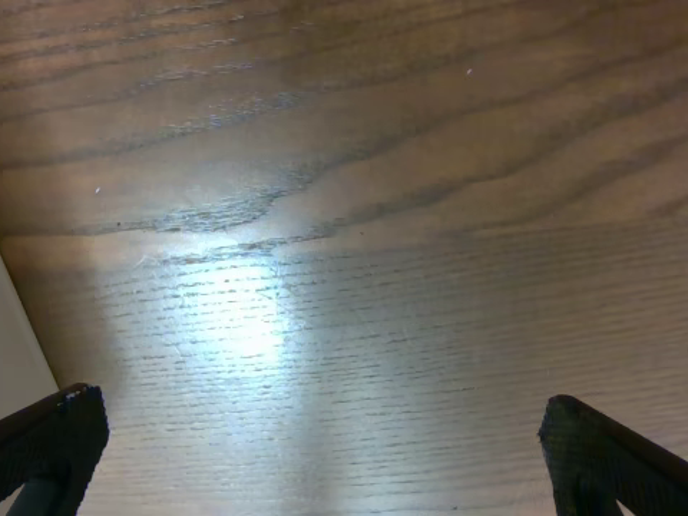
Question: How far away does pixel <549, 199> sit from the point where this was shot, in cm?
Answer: It's about 17.6 centimeters away.

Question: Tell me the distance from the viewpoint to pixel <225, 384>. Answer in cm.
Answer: The camera is 21.6 centimeters from pixel <225, 384>.

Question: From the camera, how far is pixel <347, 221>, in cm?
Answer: The camera is 17.9 centimeters from pixel <347, 221>.

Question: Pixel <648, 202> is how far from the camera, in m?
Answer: That's 0.177 meters.

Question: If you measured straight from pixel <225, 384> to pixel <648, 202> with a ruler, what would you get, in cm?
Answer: I'd say 19.0 centimeters.

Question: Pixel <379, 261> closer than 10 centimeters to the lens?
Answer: No.

